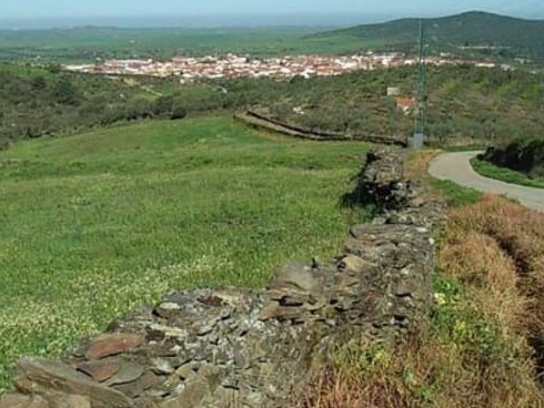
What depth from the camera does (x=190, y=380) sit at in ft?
15.1

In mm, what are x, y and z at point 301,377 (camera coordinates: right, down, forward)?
(243, 1485, 5961)

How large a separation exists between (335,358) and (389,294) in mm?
1657

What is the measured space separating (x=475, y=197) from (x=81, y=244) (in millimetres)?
10875

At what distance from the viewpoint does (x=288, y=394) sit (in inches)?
224

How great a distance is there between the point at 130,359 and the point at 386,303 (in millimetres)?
3928

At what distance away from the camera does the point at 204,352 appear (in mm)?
4960

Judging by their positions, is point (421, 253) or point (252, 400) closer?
point (252, 400)

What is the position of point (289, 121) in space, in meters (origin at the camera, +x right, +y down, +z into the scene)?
(1.21, -5.90, 48.11)

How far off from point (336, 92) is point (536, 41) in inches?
1230

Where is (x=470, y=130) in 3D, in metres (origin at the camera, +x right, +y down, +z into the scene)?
(13.80, -5.22, 48.57)

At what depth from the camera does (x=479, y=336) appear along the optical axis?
7.56 m

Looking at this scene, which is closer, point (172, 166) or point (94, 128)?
point (172, 166)

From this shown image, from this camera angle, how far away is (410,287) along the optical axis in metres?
8.11

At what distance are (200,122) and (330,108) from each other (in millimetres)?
10957

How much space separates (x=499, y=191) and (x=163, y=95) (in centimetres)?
6034

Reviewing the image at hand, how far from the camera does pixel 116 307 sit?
371 inches

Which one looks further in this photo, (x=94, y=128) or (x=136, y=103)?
(x=136, y=103)

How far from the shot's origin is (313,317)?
6396 mm

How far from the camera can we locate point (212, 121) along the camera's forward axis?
5121cm

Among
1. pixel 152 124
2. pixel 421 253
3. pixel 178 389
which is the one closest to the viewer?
pixel 178 389

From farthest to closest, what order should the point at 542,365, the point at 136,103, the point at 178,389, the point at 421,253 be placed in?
the point at 136,103
the point at 421,253
the point at 542,365
the point at 178,389

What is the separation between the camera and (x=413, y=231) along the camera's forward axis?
10.2m
